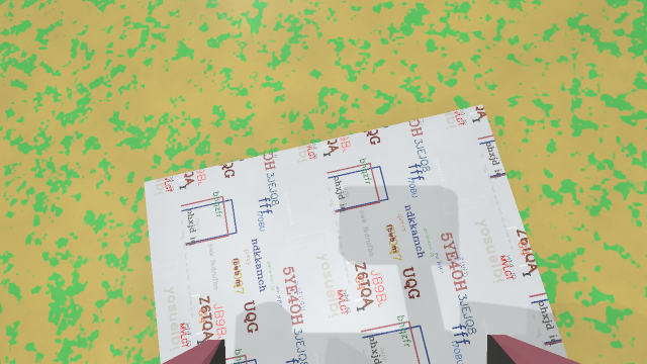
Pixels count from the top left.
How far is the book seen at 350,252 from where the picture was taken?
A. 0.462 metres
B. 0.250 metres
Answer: B
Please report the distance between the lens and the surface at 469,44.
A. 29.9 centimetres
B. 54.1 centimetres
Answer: A
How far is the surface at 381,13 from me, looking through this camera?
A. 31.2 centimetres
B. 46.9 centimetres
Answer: A
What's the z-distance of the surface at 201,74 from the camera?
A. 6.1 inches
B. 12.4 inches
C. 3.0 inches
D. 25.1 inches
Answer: B
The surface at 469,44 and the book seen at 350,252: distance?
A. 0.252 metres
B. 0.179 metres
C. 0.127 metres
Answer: B
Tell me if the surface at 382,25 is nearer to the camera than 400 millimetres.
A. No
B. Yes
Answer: B
